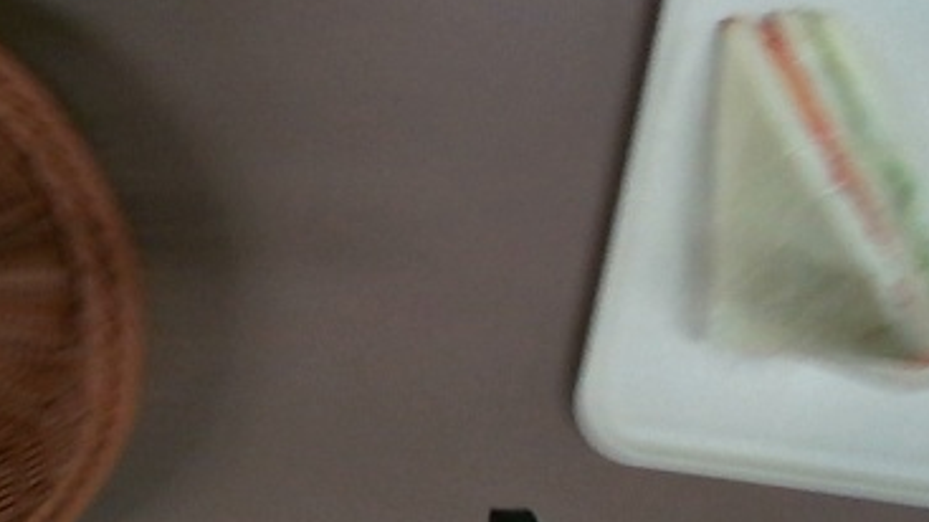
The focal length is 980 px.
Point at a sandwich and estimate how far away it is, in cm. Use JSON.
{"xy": [829, 262], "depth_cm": 38.6}
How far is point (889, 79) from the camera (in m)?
0.412
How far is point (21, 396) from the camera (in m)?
0.446
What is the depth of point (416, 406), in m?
0.459
